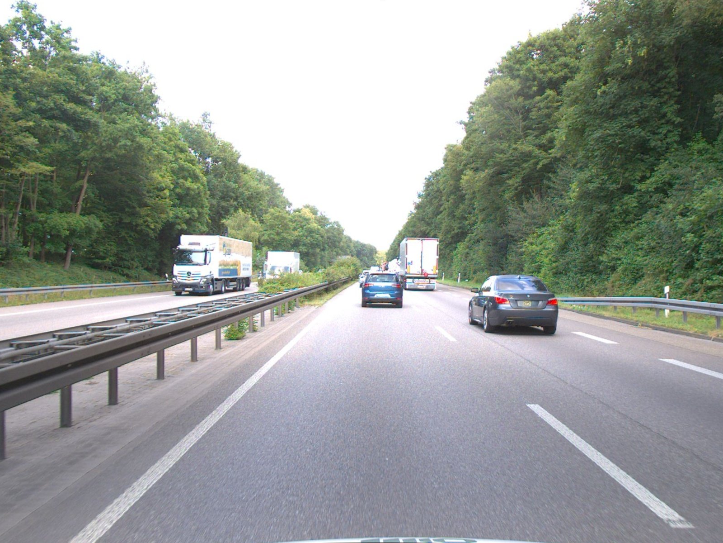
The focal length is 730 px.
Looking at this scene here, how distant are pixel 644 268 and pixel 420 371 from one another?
71.6 feet

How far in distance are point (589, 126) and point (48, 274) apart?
110 feet

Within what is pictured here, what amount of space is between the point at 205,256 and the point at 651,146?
30097 millimetres

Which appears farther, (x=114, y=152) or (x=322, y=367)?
(x=114, y=152)

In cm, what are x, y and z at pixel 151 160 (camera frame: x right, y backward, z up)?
(-1668, -5825, 840)

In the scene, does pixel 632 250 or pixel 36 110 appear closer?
pixel 632 250

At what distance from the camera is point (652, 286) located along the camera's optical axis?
27813 millimetres

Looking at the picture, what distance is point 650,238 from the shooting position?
31.1 metres

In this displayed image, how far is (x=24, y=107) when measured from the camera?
39.5 m

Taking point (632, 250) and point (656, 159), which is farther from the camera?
point (656, 159)

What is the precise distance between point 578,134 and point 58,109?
91.4 ft

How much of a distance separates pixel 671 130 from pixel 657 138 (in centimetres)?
103

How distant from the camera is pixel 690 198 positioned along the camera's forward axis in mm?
27502

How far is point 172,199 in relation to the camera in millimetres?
64648

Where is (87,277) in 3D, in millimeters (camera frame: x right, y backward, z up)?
(-19154, -51522, -380)

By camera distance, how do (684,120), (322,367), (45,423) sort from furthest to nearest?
(684,120) > (322,367) > (45,423)

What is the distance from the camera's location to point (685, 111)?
125 feet

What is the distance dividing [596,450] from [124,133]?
149 ft

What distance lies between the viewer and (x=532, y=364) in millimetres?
12211

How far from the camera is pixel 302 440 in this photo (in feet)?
21.9

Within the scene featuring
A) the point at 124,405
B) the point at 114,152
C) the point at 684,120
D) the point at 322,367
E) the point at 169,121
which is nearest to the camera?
the point at 124,405

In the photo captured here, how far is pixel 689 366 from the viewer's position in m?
12.3

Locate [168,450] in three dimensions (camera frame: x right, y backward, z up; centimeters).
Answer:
(-162, -619, -144)
